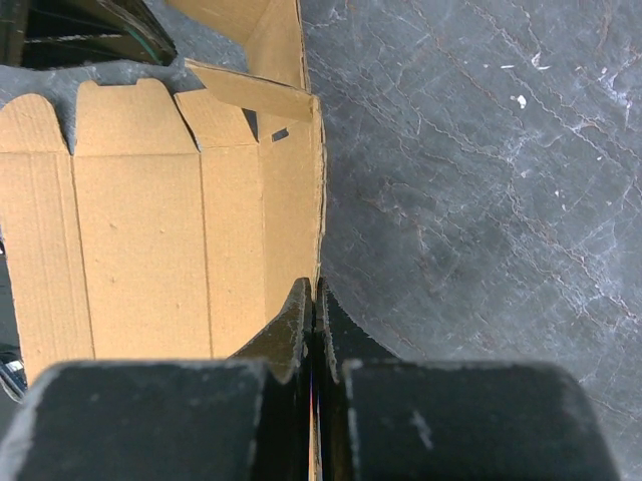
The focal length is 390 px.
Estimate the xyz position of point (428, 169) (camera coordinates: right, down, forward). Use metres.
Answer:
(0.072, -0.047, 0.257)

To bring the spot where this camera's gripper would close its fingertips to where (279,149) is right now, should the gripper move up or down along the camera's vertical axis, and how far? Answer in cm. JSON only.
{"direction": "up", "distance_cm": 7.2}

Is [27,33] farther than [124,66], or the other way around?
[124,66]

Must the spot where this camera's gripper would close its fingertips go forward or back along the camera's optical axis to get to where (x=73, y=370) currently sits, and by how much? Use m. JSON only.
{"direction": "back", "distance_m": 0.115}

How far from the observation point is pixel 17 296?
278 mm

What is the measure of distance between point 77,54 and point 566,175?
294mm

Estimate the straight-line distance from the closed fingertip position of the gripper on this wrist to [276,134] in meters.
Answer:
0.116

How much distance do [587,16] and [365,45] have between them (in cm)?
13.4

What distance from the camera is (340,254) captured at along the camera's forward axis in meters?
0.271

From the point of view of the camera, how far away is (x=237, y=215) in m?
0.264

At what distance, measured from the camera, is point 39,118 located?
26.2 cm

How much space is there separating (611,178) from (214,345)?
0.951 ft

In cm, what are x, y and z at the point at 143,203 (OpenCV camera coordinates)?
(-11.9, -2.5, 26.5)

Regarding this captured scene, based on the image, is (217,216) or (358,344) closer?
(358,344)

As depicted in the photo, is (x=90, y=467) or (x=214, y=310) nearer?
(x=90, y=467)

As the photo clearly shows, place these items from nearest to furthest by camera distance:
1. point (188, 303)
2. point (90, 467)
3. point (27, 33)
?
point (90, 467)
point (27, 33)
point (188, 303)

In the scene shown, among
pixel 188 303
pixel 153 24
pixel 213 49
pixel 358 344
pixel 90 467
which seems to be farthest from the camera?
pixel 188 303

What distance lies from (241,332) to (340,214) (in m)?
0.108

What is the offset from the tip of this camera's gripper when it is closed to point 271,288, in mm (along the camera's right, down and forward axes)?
(-30, 14, 117)

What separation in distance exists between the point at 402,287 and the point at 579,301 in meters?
0.122

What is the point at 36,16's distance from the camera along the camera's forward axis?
0.561 ft

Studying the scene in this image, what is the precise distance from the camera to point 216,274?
0.271 metres

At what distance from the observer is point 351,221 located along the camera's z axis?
0.872ft

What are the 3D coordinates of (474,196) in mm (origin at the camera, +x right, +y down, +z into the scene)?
(103, -29, 258)

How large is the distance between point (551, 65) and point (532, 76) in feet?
0.042

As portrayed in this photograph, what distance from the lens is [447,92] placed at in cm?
24.7

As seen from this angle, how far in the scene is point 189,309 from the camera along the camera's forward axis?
0.275 m
